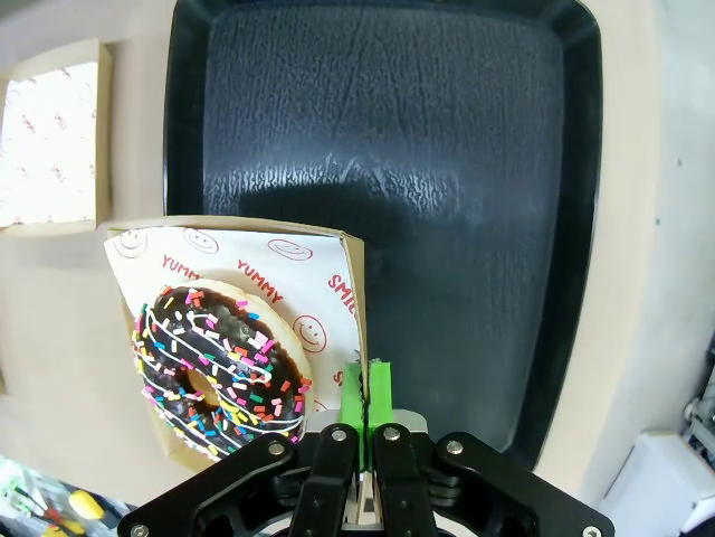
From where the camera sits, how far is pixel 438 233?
0.269m

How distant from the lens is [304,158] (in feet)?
0.843

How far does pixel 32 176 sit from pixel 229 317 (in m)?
0.275

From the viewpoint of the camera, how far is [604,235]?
0.272 meters

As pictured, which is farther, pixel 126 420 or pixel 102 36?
pixel 126 420

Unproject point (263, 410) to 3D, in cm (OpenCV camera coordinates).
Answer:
(-4.4, 6.0, 17.4)

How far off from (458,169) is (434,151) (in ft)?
0.067

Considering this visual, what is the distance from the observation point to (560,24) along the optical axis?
220mm

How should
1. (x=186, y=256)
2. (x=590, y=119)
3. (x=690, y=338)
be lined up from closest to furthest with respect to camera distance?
(x=186, y=256) < (x=590, y=119) < (x=690, y=338)

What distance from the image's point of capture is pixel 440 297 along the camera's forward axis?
282 millimetres

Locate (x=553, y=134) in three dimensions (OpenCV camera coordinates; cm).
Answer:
(13.6, -10.0, 24.9)

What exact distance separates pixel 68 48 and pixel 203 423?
31.4cm

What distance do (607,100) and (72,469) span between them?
2.128 feet

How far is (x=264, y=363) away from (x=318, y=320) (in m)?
0.030

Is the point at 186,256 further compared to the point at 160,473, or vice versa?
the point at 160,473

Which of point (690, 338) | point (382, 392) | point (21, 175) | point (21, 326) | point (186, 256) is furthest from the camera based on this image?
point (690, 338)

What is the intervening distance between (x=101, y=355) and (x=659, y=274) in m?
1.562

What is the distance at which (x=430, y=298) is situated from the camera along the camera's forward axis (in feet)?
0.924

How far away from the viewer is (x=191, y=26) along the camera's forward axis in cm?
21.9

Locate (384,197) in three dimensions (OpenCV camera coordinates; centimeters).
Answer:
(1.7, -5.3, 26.3)

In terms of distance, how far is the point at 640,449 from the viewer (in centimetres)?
134.3

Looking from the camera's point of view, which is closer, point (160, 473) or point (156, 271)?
point (156, 271)

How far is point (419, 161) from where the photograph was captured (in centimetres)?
25.7
